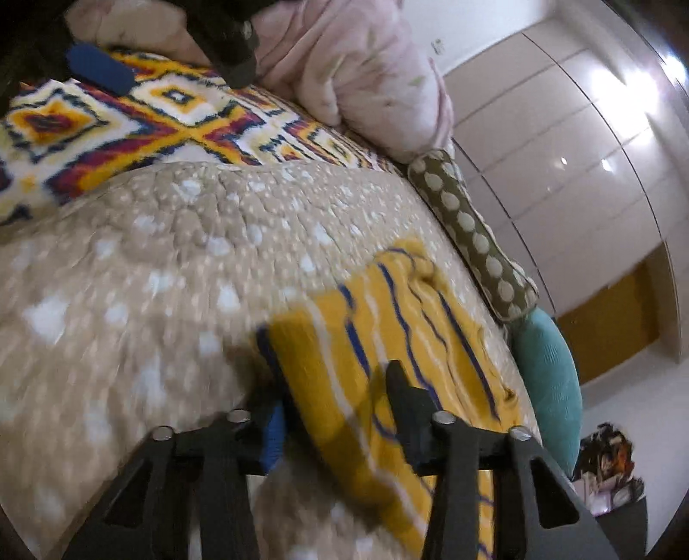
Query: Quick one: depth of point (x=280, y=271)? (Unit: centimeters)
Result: 14.3 centimeters
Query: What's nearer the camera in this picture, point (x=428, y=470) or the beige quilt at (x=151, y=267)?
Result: Point (x=428, y=470)
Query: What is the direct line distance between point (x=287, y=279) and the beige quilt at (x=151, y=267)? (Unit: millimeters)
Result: 74 millimeters
